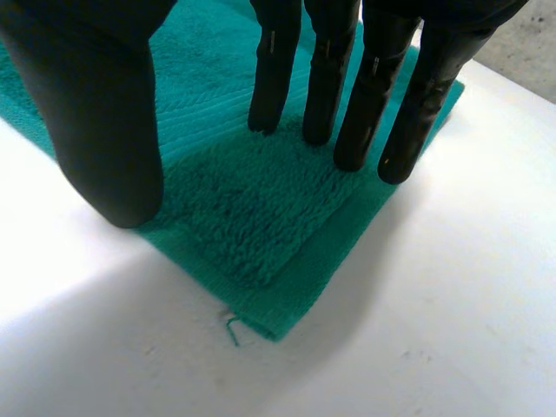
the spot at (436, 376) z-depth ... 4.0 inches
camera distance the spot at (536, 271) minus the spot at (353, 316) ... 1.8 inches
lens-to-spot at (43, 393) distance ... 2.9 inches
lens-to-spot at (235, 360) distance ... 3.5 inches
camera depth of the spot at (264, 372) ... 3.5 inches
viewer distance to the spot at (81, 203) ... 4.2 inches
